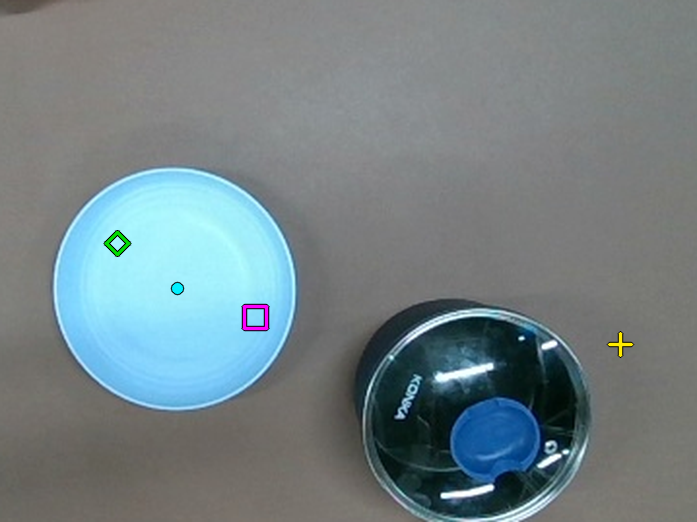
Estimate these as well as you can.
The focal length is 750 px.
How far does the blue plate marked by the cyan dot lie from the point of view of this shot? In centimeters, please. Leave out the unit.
62.4
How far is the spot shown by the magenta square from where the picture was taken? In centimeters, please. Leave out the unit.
63.1
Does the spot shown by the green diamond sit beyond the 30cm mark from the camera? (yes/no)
yes
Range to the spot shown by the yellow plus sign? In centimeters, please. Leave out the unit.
67.5
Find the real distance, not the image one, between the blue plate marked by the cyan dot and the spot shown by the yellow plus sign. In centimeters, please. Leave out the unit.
38.1
